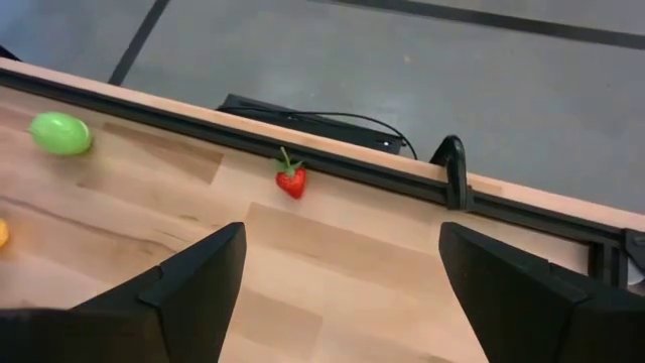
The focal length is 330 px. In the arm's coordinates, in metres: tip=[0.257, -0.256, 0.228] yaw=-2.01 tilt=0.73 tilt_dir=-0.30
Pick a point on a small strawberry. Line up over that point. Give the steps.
Small strawberry: pixel (292, 180)
Where the gripper would land: (363, 282)
Offset right in the picture ≈ -0.068 m
Offset up in the picture ≈ 0.100 m
Picture right, in the arm's axes = (cos(yaw), sin(yaw)) = (cos(-2.01), sin(-2.01)) = (-0.425, -0.905)
Picture up, in the arm's axes = (-sin(yaw), cos(yaw)) = (0.905, -0.425)
Move = offset right × picture right + offset up × picture up = -0.068 × (-0.425, -0.905) + 0.100 × (0.905, -0.425) = (0.119, 0.019) m
Target = tip + move = (0.257, -0.256) + (0.119, 0.019) = (0.376, -0.237) m
Distance to move = √(0.119² + 0.019²) = 0.121 m
Lined up already (within 0.02 m)? 0.121 ≥ 0.02, so no
